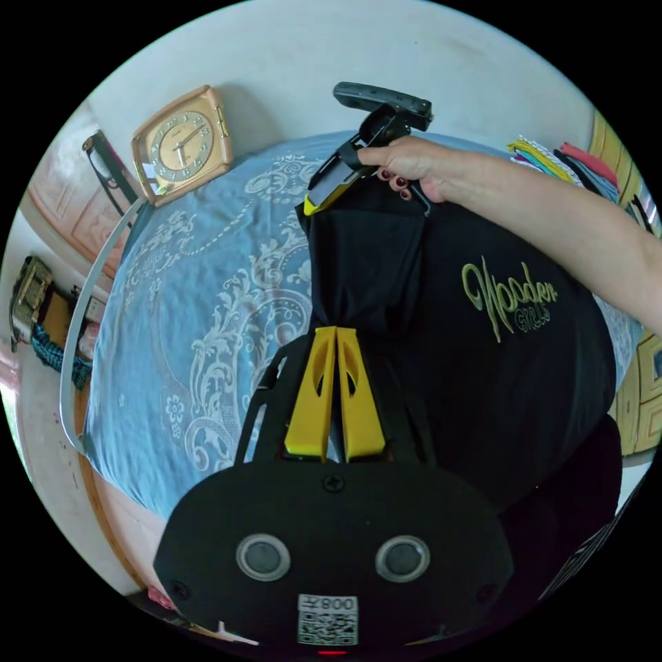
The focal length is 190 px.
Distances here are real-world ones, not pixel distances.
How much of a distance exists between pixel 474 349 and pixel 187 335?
1.139 ft

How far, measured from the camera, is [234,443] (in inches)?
6.57

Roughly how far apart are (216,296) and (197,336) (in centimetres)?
6.1

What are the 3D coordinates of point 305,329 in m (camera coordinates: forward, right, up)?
(0.203, -0.031, 0.007)

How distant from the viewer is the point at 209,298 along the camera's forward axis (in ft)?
0.782

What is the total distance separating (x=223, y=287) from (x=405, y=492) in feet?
0.950

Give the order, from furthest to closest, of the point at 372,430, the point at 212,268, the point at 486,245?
the point at 212,268, the point at 486,245, the point at 372,430

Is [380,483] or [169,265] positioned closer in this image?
[380,483]

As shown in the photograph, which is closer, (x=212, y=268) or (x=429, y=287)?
(x=429, y=287)

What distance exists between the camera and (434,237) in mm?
213

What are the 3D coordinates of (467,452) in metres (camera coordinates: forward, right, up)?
(0.133, 0.121, -0.106)

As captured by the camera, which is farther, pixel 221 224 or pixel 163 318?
pixel 221 224

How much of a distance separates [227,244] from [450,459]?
1.354ft

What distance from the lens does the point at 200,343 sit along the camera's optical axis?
0.214m

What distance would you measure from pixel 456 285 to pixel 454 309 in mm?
32

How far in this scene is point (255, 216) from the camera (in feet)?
0.956

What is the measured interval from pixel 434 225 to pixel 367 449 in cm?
28.0

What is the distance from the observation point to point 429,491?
42 mm

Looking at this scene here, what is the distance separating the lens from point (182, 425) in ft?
0.582

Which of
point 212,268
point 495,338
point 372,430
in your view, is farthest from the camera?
point 212,268

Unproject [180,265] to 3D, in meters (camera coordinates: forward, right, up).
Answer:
(0.279, -0.289, 0.131)

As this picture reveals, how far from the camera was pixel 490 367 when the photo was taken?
15.7cm

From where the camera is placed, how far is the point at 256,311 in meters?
0.217
